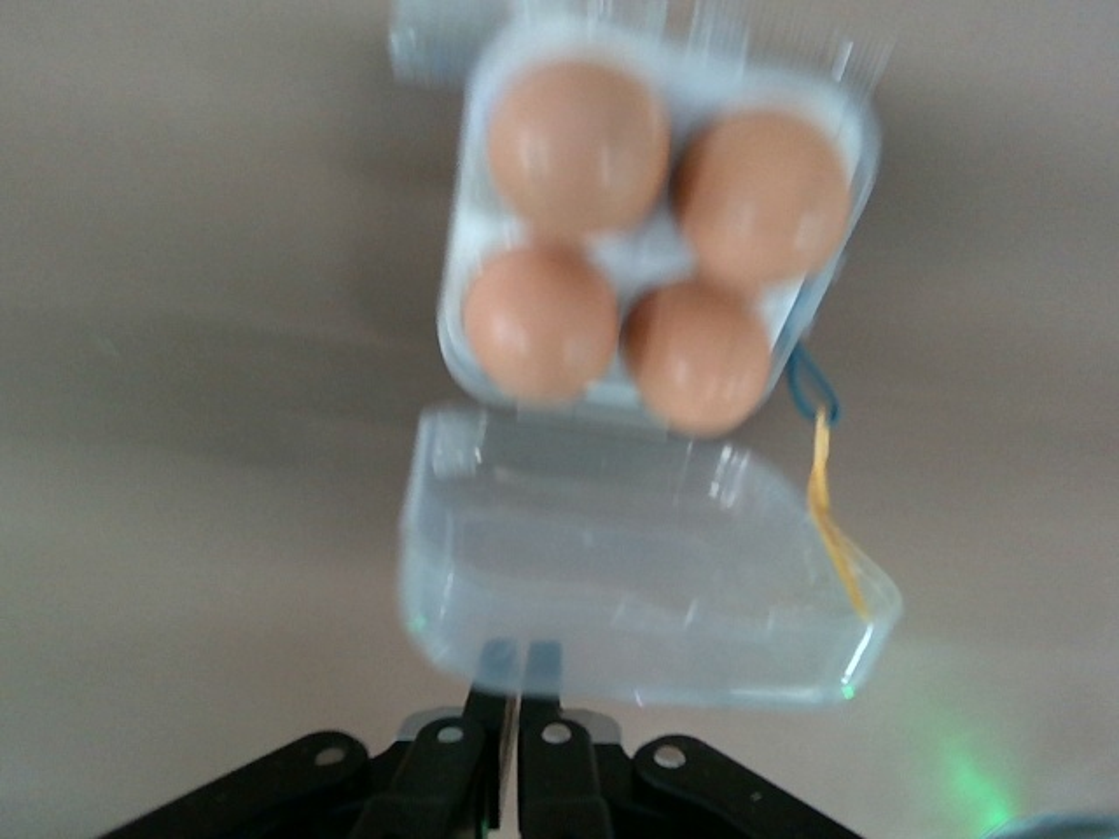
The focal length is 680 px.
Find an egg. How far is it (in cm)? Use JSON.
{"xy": [577, 144], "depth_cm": 15.2}
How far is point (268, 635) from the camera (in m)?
0.324
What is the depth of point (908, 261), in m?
0.229
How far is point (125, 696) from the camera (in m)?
0.345
